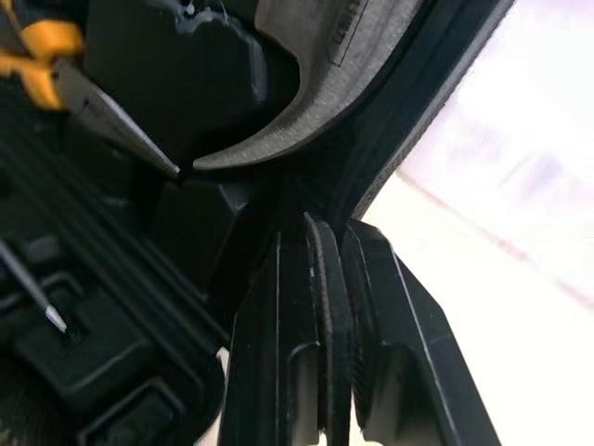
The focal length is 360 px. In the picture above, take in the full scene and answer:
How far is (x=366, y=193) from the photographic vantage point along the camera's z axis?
0.086 m

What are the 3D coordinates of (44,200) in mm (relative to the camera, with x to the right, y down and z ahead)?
(-91, -9, 129)

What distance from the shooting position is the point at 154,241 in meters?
0.128

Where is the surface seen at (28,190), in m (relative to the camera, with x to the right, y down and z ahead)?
(-0.096, -0.013, 0.129)

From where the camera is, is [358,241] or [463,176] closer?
[358,241]

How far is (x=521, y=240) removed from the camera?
0.328 meters

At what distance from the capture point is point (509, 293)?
0.324m

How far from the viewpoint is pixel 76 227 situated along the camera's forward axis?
0.127 m

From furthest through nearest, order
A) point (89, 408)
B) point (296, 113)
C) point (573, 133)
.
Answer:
point (573, 133) > point (89, 408) > point (296, 113)

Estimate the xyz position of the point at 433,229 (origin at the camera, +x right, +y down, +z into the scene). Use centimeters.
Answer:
(13.1, 0.5, 35.0)

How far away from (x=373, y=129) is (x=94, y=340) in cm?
10.3

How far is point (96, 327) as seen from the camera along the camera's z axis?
0.375 feet

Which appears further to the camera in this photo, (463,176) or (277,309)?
(463,176)

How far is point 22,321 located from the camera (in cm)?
11.0

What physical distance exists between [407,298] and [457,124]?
300 millimetres

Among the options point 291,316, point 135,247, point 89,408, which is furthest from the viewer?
point 135,247

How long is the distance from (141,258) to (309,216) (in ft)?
0.238

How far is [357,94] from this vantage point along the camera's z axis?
2.95 inches

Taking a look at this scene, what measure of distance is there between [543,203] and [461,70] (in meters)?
0.295

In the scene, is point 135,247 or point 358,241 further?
point 135,247

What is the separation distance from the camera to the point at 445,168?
33.7cm

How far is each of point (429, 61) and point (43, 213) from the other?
0.430 ft

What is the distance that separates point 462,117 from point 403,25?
0.929 feet
